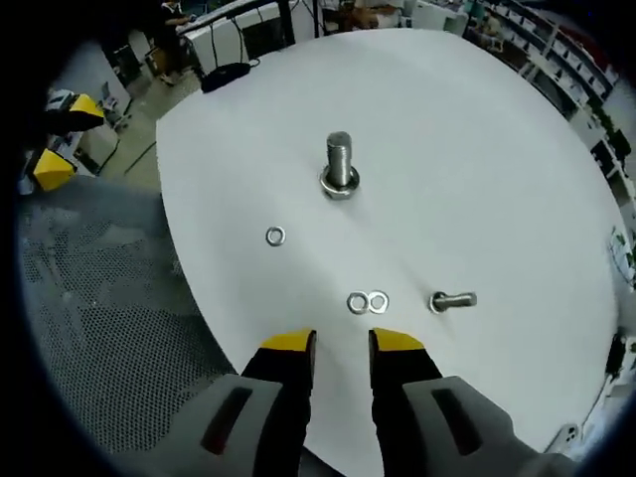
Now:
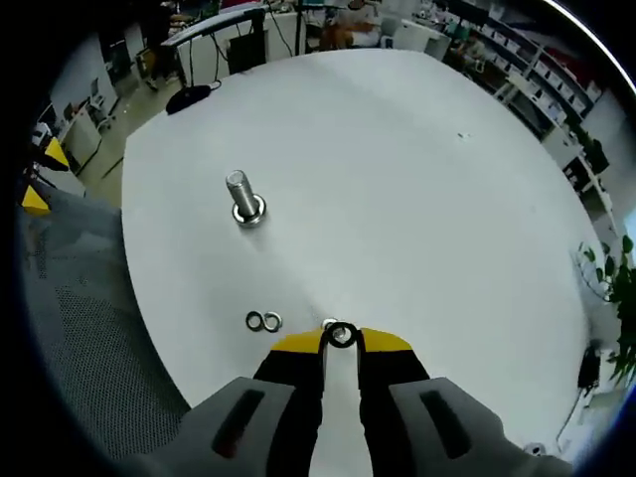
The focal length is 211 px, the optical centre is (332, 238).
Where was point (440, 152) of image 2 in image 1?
[494, 130]
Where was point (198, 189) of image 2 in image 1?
[262, 161]
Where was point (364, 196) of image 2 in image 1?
[444, 168]
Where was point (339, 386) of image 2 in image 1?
[441, 361]
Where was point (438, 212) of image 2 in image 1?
[505, 186]
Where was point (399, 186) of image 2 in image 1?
[471, 160]
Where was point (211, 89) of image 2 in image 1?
[250, 66]
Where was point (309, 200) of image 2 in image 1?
[396, 171]
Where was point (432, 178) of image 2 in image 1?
[494, 154]
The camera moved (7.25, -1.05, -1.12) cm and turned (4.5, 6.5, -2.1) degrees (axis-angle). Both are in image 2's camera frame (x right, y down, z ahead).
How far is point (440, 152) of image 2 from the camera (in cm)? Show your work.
Match in image 1: (494, 130)
Lens distortion: too large to triangulate
Depth by eye ≈ 29.8 cm
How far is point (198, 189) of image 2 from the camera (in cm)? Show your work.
Match in image 1: (262, 161)
Lens distortion: too large to triangulate
Depth by eye ≈ 22.9 cm
